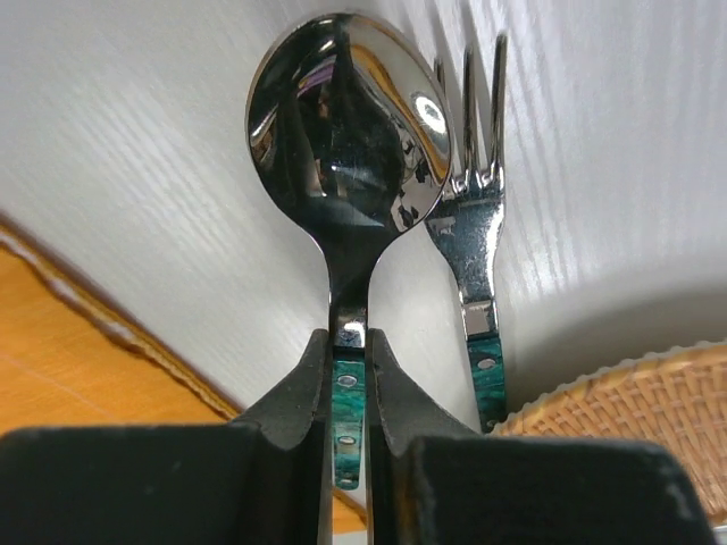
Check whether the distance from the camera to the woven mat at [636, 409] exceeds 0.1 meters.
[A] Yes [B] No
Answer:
[A]
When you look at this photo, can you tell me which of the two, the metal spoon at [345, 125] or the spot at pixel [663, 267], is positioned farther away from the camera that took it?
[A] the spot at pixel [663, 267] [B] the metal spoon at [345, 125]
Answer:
[A]
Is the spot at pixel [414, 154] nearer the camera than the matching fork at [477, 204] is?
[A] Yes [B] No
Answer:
[A]
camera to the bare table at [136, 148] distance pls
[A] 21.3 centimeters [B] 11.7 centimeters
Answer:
[B]
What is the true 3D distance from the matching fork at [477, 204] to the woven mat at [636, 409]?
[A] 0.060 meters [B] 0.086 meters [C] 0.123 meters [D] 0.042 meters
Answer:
[C]
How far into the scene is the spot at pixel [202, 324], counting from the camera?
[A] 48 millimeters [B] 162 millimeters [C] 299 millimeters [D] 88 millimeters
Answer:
[B]
